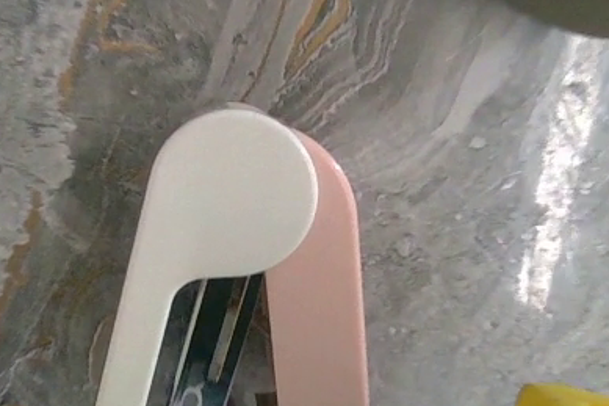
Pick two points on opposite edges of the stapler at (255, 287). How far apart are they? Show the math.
Physical size ≈ 3.7 cm
Opposite edges: (127, 275), (360, 297)
Size in pixels = √((360 - 127)² + (297 - 275)²) = 234 px
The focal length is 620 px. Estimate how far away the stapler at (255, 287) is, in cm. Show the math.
Depth = focal length × physical size / size in pixels = 620 × 3.7 / 234 = 9.8 cm
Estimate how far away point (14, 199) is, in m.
0.121
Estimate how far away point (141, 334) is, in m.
0.097
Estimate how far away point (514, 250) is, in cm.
12.2
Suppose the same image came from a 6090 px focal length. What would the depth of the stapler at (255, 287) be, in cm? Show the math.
Depth = focal length × physical size / size in pixels = 6090 × 3.7 / 234 = 96.3 cm
